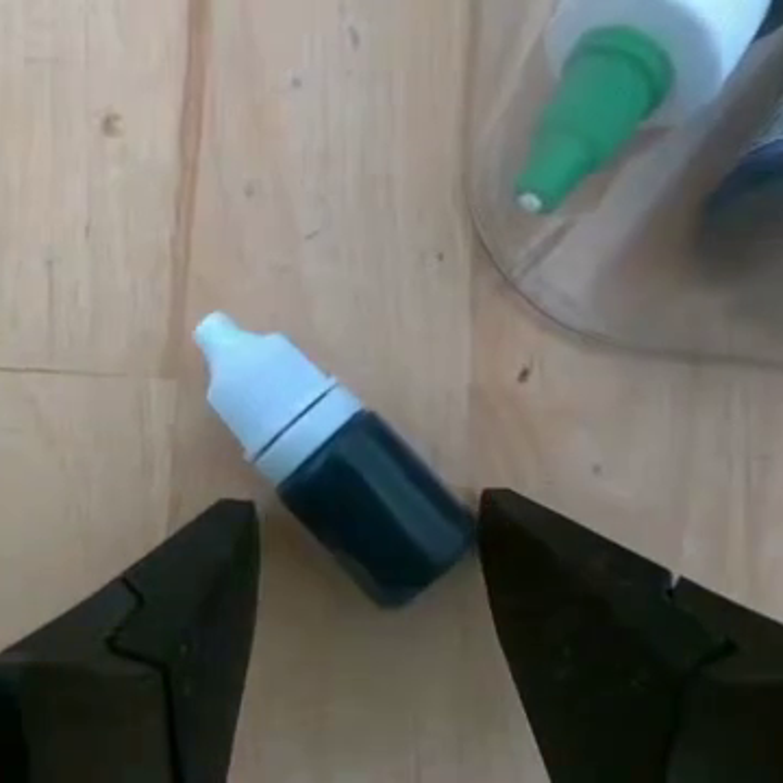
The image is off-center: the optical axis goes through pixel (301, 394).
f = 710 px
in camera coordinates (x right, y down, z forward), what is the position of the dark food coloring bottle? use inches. 0.3, 0.4, 3.8
